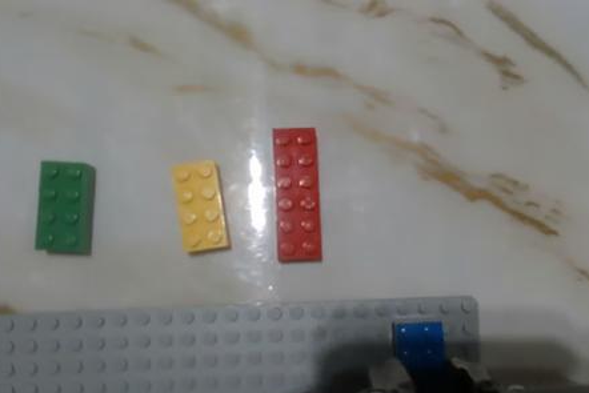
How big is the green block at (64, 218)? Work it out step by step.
True size: about 3.2 cm
Endpoints: (62, 251), (68, 162)
Size in pixels = sqrt((68 - 62)^2 + (251 - 162)^2) = 89 px
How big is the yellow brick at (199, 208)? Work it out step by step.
True size: about 3.2 cm
Endpoints: (193, 162), (206, 249)
Size in pixels = sqrt((206 - 193)^2 + (249 - 162)^2) = 88 px
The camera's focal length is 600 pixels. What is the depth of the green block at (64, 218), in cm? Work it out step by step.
Distance = focal length * true size / size in pixels = 600 * 3.2 / 89 = 21.6 cm
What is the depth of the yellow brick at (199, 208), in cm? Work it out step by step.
Distance = focal length * true size / size in pixels = 600 * 3.2 / 88 = 21.8 cm
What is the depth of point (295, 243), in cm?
22.2
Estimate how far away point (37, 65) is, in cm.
22.6
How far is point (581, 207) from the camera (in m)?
0.231
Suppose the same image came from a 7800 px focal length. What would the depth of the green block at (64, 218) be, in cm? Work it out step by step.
Distance = focal length * true size / size in pixels = 7800 * 3.2 / 89 = 280.4 cm
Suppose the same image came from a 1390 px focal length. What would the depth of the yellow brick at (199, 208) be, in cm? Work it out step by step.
Distance = focal length * true size / size in pixels = 1390 * 3.2 / 88 = 50.5 cm
